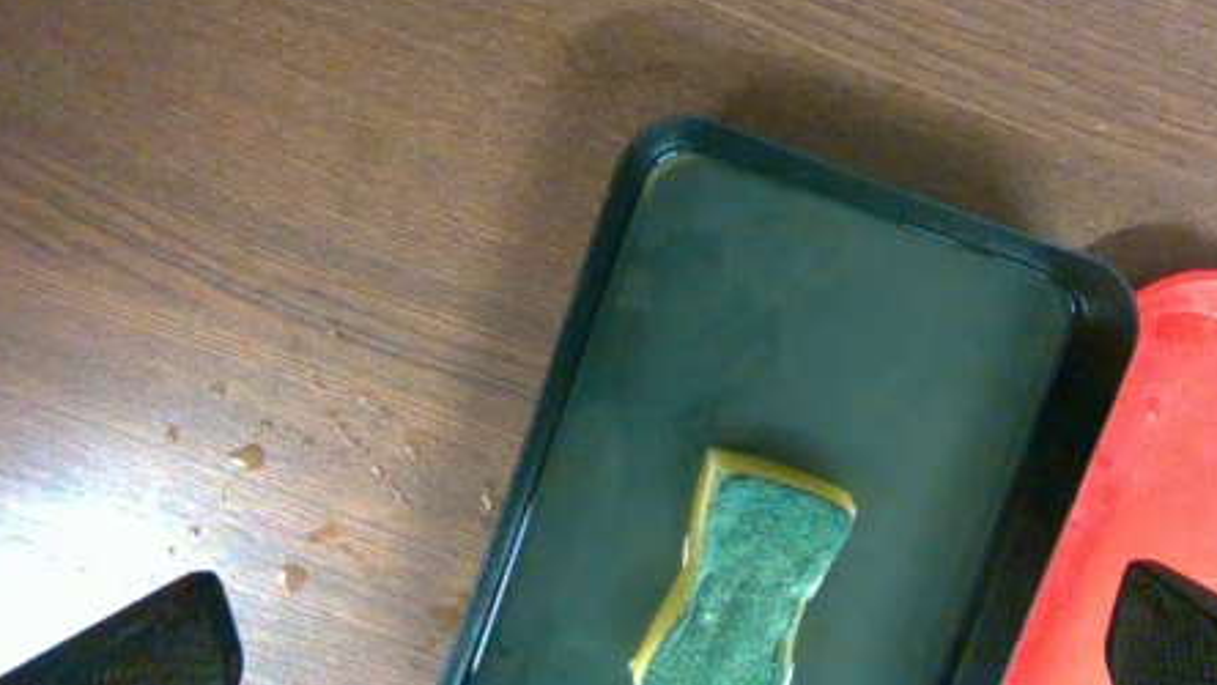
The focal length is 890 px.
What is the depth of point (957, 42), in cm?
34.3
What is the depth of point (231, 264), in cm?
34.8
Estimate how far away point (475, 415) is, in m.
0.350
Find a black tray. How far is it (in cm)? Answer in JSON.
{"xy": [620, 302], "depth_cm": 34.2}
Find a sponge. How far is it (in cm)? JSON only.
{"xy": [744, 593], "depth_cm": 32.4}
